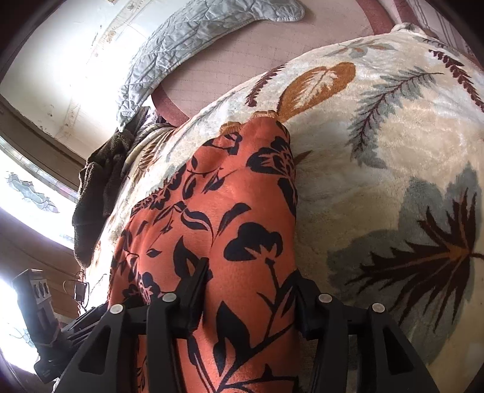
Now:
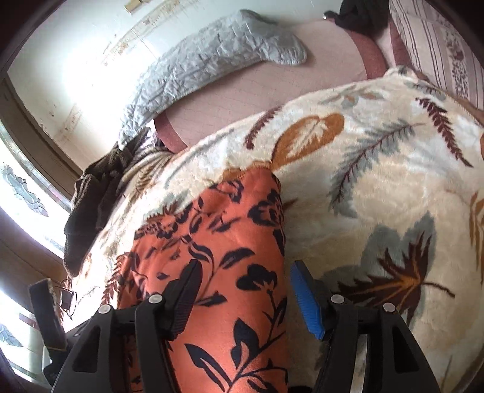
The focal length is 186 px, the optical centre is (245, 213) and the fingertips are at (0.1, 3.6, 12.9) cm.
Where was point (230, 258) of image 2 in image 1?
[225, 220]
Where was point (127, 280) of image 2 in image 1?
[119, 261]
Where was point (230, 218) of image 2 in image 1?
[226, 172]
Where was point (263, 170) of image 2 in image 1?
[265, 118]
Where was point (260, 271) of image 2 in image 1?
[257, 233]
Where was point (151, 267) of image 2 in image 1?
[142, 243]
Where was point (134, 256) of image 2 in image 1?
[127, 234]
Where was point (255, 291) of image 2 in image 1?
[246, 261]
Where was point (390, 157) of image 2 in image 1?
[414, 102]
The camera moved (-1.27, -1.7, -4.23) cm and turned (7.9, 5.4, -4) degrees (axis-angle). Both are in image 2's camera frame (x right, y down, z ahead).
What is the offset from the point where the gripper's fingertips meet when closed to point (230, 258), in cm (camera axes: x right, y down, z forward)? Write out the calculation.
In image 1: (225, 220)
Lens distortion: small
With the camera's turn undone = (225, 220) rotated by (-7.9, -5.4, 4) degrees = (205, 244)
Disparity in x = 205 - 230 = -25 px
Pixels from centre = 205 - 245 = -40 px
Depth = (focal length * move right - pixels from centre * move ahead) / disparity = (186 * (-1.27) - (-40) * (-4.23)) / (-25) = (-236.22 - 169.2) / (-25) = -405.42 / (-25) = 16.2 cm
Right of the camera = (x - centre x) * depth / focal length = (230 - 245) * 16.2 / 186 = -1.3 cm
Down from the camera = (y - centre y) * depth / focal length = (258 - 213) * 16.2 / 186 = 3.9 cm
From the fingertips = (right, down, depth) - fingertips = (-1.3, 3.9, 16.2) - (0.1, 3.6, 12.9) = (-1.4, 0.3, 3.3) cm
Between the fingers? no
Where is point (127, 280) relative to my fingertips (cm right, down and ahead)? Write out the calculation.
In image 1: (119, 261)
Lens distortion: large, but it has little effect on this depth
With the camera's turn undone = (119, 261) rotated by (-7.9, -5.4, 4) degrees = (80, 284)
Disparity in x = 80 - 127 = -47 px
Pixels from centre = 80 - 245 = -165 px
Depth = (focal length * move right - pixels from centre * move ahead) / disparity = (186 * (-1.27) - (-165) * (-4.23)) / (-47) = (-236.22 - 697.95) / (-47) = -934.17 / (-47) = 19.9 cm
Right of the camera ~ -15.7 cm
Down from the camera ~ 8.9 cm
From the fingertips = (right, down, depth) - fingertips = (-15.7, 8.9, 19.9) - (0.1, 3.6, 12.9) = (-15.8, 5.3, 7.0) cm
Between the fingers? no
